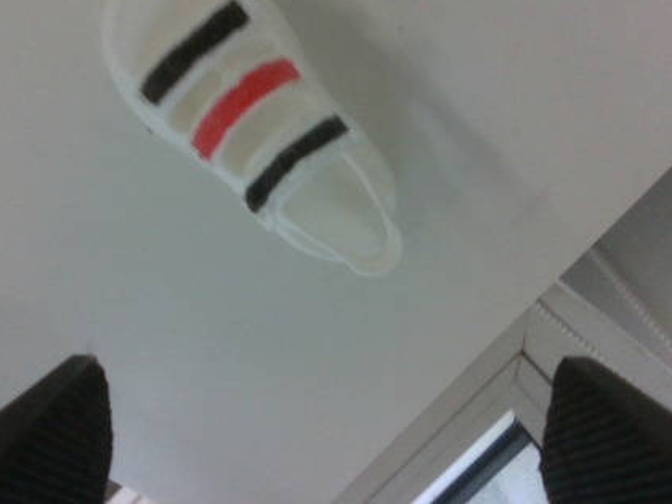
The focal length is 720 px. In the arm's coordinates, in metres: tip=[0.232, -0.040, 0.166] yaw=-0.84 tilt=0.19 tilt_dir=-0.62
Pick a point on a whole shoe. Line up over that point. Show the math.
Whole shoe: at (246, 129)
Going straight down, the gripper lands at: (245, 203)
Gap right in the image: about 0.001 m
Gap up in the image: about 0.023 m
Image right, in the arm's axes = (cos(yaw), sin(yaw)) = (cos(-0.84), sin(-0.84)) = (0.667, -0.745)
Image up, in the arm's axes = (-sin(yaw), cos(yaw)) = (0.745, 0.667)
Move = gap right * image right + gap up * image up = 0.001 * (0.667, -0.745) + 0.023 * (0.745, 0.667) = (0.018, 0.015) m
Goal = tip + move = (0.232, -0.040) + (0.018, 0.015) = (0.250, -0.025) m
Distance to move = sqrt(0.018^2 + 0.015^2) = 0.023 m
Lined up before moving (within 0.02 m)? 0.023 >= 0.02, so no
